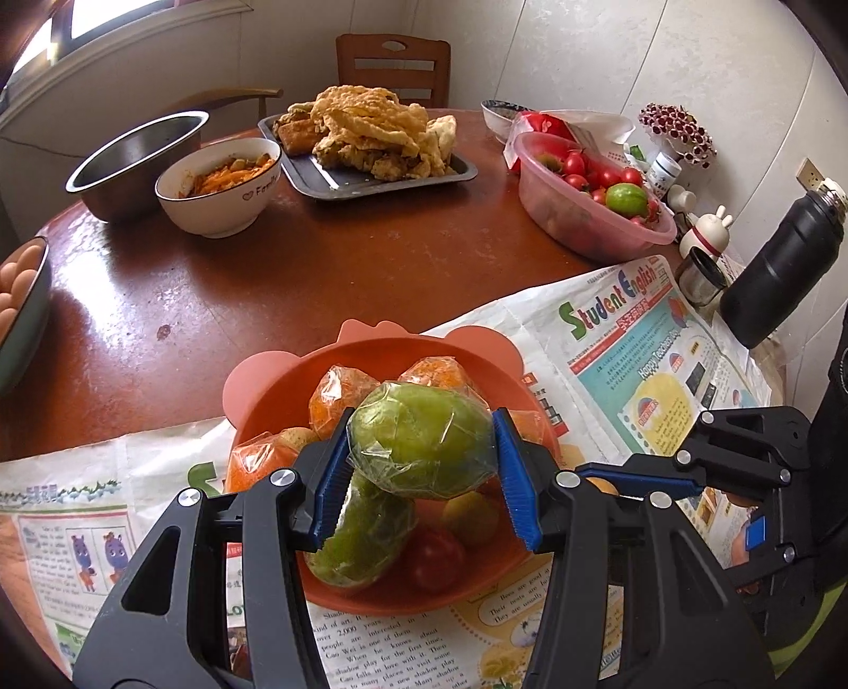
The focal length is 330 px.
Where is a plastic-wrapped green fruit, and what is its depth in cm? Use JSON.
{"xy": [419, 441], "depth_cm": 9.1}
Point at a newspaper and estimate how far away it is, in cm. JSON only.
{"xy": [623, 364], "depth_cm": 23.0}
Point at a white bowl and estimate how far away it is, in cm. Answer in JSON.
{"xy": [222, 213], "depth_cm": 19.7}
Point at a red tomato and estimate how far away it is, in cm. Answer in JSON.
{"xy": [434, 551], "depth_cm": 10.9}
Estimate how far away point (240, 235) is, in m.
0.238
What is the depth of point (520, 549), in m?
0.122
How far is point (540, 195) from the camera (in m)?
0.284
